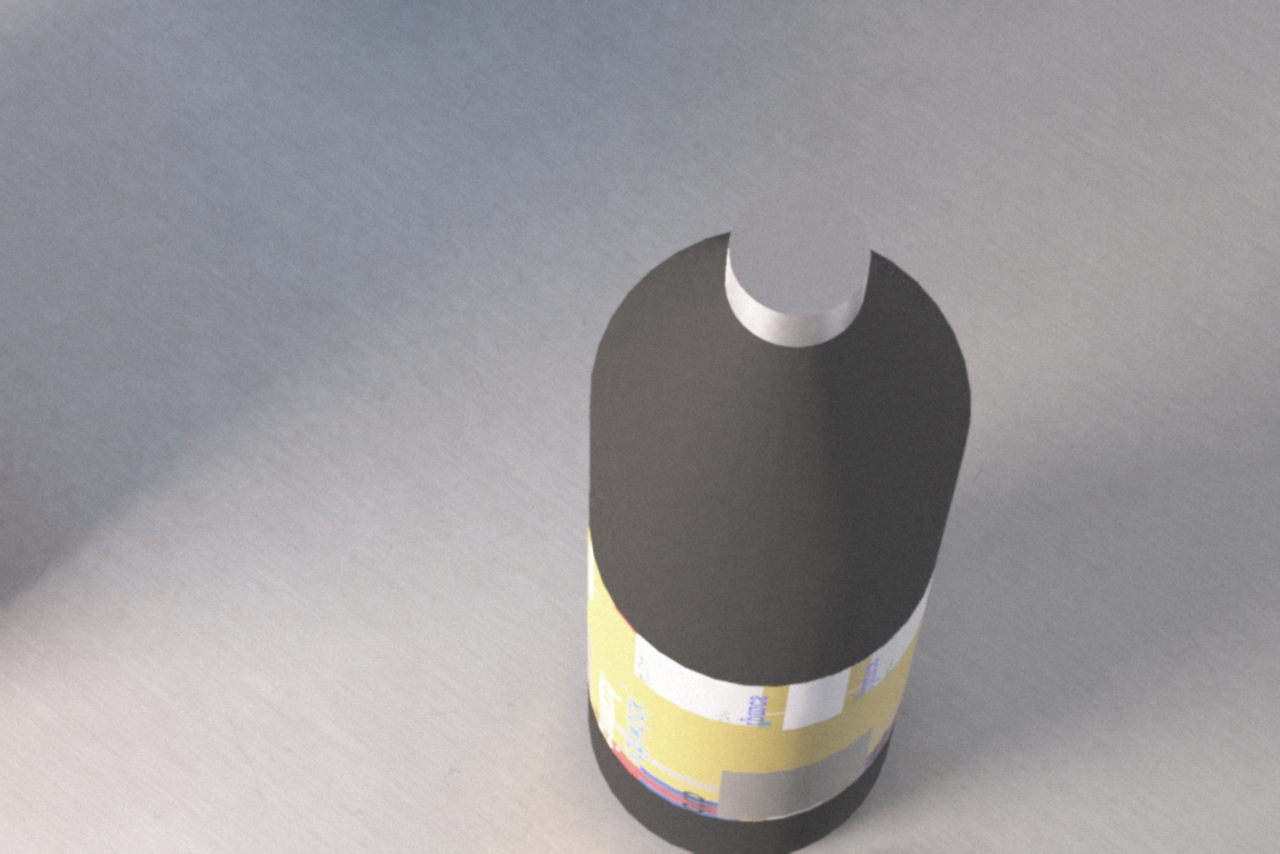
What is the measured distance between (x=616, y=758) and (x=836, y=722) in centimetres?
9.5

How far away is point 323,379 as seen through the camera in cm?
108.7

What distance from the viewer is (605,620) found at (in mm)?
918

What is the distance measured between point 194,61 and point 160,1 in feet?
0.079

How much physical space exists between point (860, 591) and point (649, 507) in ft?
0.185

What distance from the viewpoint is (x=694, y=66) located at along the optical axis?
3.708 feet

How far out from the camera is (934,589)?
106.4 centimetres

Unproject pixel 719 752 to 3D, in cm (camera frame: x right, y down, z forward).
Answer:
(2.1, 8.5, 94.1)

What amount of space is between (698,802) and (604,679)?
5.0 centimetres

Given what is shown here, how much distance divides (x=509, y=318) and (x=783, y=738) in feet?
0.709

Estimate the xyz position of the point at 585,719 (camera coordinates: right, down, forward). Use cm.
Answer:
(-1.6, 8.5, 104.7)

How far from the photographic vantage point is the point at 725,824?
0.999 metres

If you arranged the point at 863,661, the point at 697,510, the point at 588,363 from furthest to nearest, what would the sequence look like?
the point at 588,363 > the point at 863,661 > the point at 697,510

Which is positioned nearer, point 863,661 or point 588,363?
point 863,661

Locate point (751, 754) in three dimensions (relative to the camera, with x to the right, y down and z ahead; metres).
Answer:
(0.029, 0.085, 0.939)

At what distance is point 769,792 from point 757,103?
252 millimetres

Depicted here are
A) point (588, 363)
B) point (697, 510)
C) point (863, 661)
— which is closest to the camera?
point (697, 510)

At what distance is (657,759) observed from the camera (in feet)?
3.181

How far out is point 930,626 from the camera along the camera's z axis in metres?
1.060

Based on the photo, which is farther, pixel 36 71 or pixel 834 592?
pixel 36 71

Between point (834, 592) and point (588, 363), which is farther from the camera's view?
point (588, 363)

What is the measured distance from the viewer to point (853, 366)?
0.785 m

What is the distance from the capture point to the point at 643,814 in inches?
40.34
